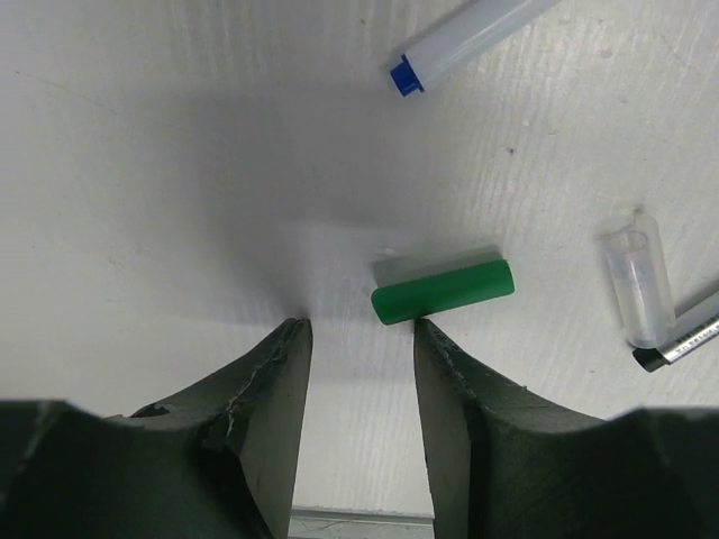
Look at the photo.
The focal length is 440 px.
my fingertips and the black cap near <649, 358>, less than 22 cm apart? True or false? true
